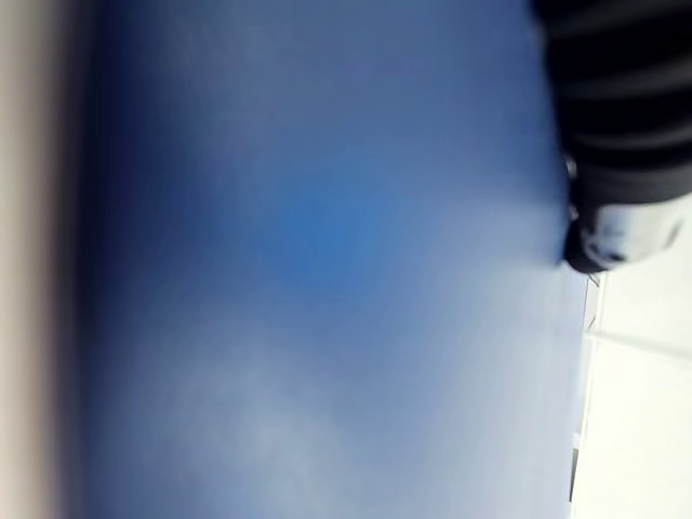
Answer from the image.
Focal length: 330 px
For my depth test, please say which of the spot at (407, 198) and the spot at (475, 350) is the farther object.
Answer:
spot at (475, 350)
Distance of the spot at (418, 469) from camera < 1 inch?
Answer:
no
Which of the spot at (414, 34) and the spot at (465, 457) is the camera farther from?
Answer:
spot at (465, 457)
